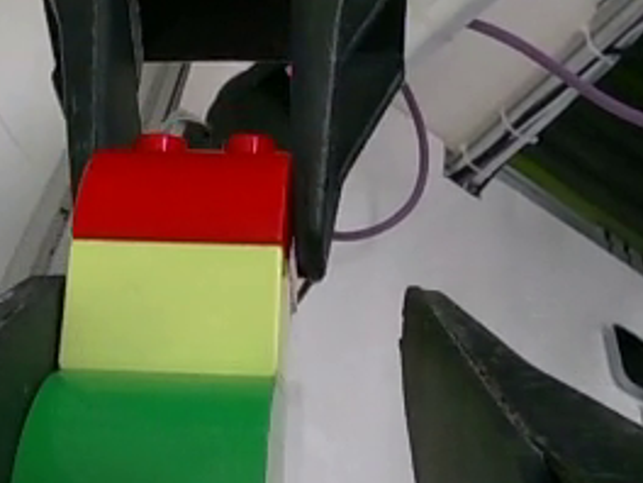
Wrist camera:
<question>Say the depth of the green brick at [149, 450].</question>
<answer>Estimated at 4.7 in.</answer>
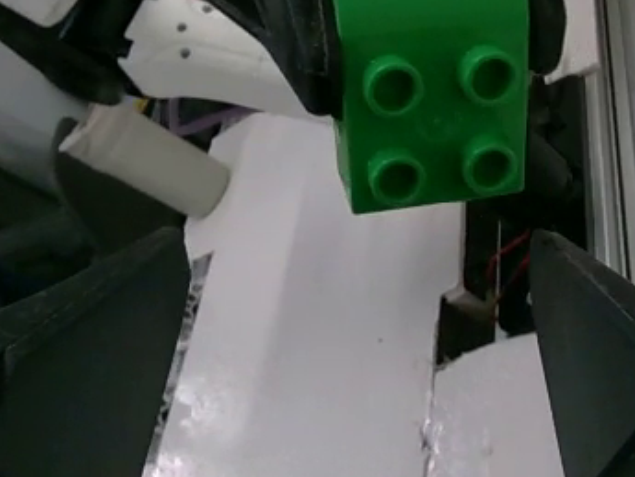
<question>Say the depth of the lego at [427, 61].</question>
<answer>Estimated at 4.4 in.</answer>
